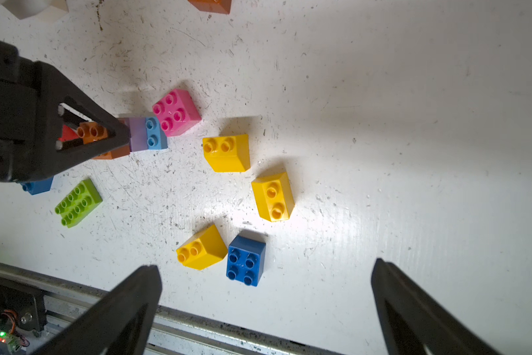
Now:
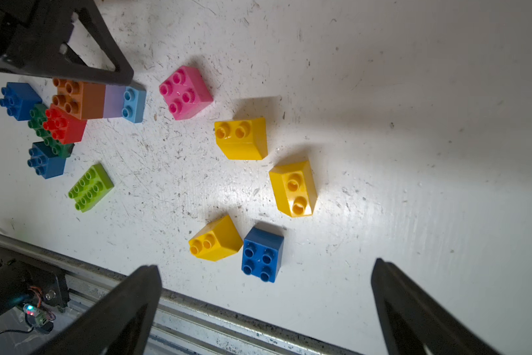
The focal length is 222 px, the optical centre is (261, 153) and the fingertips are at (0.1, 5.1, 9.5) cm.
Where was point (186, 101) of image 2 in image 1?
[177, 119]
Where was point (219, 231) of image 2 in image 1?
[205, 239]
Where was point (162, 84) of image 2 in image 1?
[155, 104]
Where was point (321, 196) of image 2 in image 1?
[298, 203]
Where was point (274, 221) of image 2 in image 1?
[256, 228]
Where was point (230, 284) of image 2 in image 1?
[216, 293]
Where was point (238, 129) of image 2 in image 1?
[223, 144]
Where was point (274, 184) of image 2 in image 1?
[256, 193]
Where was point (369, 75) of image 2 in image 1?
[334, 98]
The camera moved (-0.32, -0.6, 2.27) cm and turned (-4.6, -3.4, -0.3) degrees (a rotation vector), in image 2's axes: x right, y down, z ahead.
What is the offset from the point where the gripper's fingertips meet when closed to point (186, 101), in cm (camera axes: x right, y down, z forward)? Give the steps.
Same point in image 1: (177, 119)
Lens distortion: small
Without the rotation = (177, 119) rotated by (4.6, 3.4, 0.3) degrees = (191, 101)
Disparity in x = 191 − 186 = 5 px, too small to triangulate
Depth by eye ≈ 18.1 cm
Right of the camera ≈ -6.1 cm
Down from the camera ≈ -4.0 cm
From the fingertips = (right, down, depth) − fingertips = (-6.1, -4.0, 18.1) − (0.1, 5.1, 9.5) = (-6.2, -9.1, 8.6) cm
Would the fingertips close on that exact spot? no
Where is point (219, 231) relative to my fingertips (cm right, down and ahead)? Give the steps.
Same point in image 1: (205, 239)
Lens distortion: small, but non-square pixels can throw off triangulation
Depth by eye ≈ 19.6 cm
Right of the camera ≈ -3.7 cm
Down from the camera ≈ 6.4 cm
From the fingertips = (right, down, depth) − fingertips = (-3.7, 6.4, 19.6) − (0.1, 5.1, 9.5) = (-3.8, 1.3, 10.1) cm
Would the fingertips close on that exact spot? no
